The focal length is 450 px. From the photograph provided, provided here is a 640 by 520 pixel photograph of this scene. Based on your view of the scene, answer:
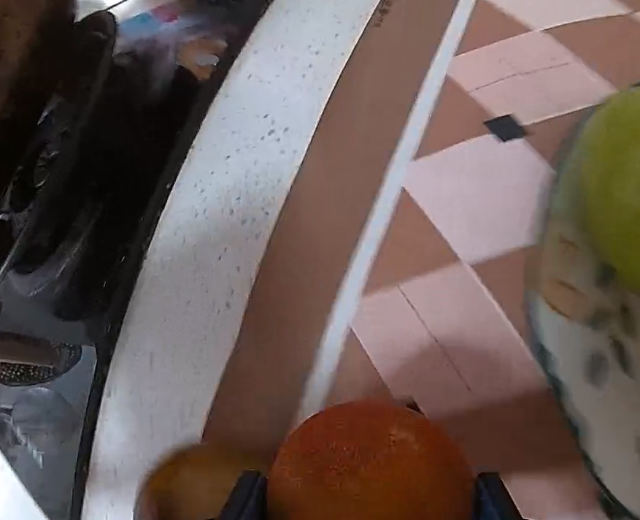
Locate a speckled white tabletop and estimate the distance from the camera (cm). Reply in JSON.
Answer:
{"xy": [241, 220], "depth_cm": 21.9}

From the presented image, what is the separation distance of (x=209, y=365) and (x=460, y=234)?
4.95 inches

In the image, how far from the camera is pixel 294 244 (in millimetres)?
198

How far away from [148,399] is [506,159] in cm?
20.5

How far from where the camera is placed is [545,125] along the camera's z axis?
161 mm

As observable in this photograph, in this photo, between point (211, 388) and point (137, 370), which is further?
point (137, 370)

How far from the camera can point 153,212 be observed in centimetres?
25.2

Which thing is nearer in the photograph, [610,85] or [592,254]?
[592,254]

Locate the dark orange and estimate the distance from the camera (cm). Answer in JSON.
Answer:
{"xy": [372, 505], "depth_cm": 8.1}

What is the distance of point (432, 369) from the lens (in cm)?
15.4

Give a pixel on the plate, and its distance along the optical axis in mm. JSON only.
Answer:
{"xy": [613, 396], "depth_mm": 109}

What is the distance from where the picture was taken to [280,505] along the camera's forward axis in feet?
0.293

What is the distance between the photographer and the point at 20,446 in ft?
0.910

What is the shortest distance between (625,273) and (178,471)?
0.499 ft

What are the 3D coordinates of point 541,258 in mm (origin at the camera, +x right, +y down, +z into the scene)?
(63, -3, 119)

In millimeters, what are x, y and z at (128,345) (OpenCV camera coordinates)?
(-110, 43, 238)

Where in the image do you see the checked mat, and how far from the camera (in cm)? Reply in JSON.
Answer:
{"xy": [445, 323], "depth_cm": 15.7}

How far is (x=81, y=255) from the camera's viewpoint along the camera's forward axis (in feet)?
0.914

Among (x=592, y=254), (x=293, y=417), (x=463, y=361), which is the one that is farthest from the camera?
(x=293, y=417)

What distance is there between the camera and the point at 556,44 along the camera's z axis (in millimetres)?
169

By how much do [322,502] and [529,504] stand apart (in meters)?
0.086
